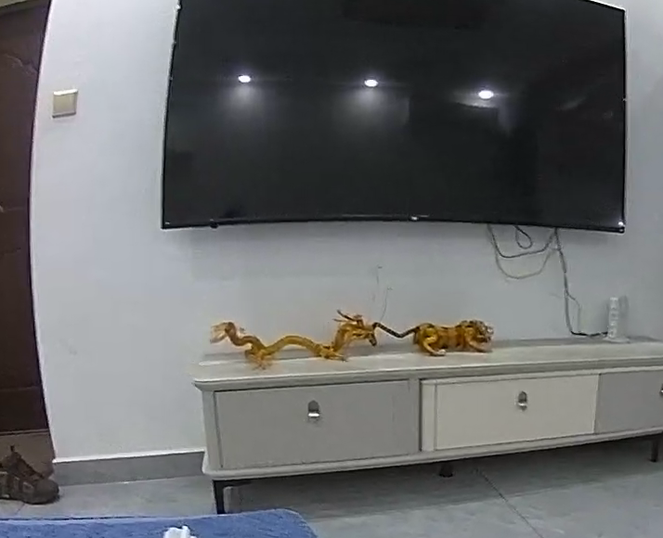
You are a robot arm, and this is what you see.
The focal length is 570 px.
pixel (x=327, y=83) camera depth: 1.68 m.
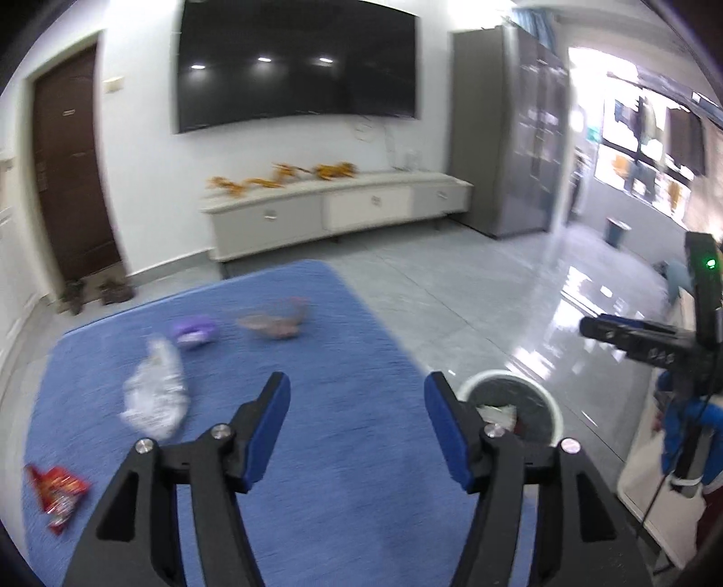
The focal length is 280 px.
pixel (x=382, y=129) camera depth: 1.59 m.
